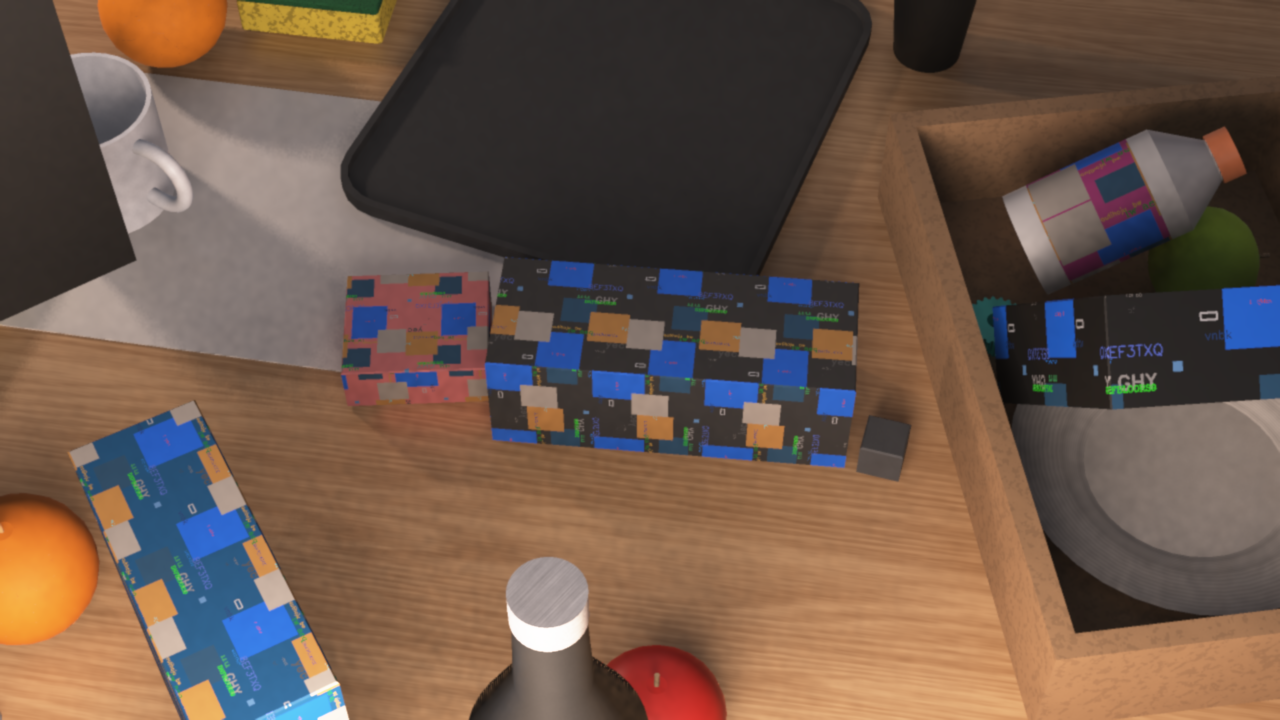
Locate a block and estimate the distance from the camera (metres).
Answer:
[883, 448], 1.059 metres

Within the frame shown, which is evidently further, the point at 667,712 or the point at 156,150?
the point at 156,150

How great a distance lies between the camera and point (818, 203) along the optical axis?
3.957 feet

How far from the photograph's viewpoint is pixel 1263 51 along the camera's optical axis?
4.241 ft

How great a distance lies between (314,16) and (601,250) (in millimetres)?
280

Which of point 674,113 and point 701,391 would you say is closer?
point 701,391

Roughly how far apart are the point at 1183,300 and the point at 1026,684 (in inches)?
8.55

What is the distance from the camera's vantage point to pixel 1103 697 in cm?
96.1

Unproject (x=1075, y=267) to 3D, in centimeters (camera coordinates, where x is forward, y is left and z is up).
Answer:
(108.8, -25.2, 5.4)

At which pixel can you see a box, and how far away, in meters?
(673, 361), 1.033 meters

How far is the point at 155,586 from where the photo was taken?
78.0cm

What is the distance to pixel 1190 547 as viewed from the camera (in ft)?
3.411

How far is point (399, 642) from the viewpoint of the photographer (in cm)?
101.1

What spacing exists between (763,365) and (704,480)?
0.278 ft

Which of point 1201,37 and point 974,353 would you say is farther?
point 1201,37

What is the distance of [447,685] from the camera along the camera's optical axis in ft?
3.265

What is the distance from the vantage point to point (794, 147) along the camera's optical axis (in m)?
1.231

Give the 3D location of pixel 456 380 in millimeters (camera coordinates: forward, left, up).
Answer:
(1090, 106, -12)

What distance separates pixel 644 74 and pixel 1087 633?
52.3 centimetres
